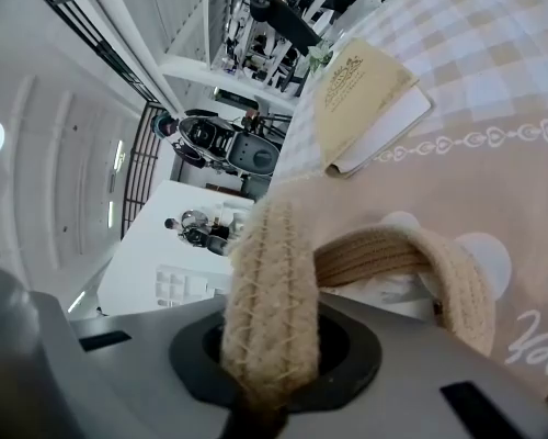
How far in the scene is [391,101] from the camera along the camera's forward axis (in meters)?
0.12

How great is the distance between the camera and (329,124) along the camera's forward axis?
216mm

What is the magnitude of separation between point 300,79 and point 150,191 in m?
4.58

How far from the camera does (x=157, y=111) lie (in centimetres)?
349.5

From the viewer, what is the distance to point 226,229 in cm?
312.5

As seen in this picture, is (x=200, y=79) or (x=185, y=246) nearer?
(x=200, y=79)

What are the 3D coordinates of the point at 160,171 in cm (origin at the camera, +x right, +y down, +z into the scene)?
(-305.0, -122.5, 387.7)

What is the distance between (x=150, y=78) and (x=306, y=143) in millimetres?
3346

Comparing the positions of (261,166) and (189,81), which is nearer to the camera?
(261,166)

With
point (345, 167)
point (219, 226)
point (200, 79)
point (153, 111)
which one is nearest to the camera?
point (345, 167)

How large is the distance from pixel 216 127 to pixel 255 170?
0.50 meters

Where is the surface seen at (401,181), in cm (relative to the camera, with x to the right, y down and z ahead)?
(13.6, -3.9, 14.7)

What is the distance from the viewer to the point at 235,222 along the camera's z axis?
321.6 centimetres

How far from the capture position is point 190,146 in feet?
3.97

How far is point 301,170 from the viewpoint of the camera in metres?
0.37

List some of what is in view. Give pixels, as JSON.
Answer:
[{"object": "beige woven strap", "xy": [272, 302]}]

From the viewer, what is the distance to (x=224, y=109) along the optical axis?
4.75m

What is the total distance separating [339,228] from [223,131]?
1.39 metres
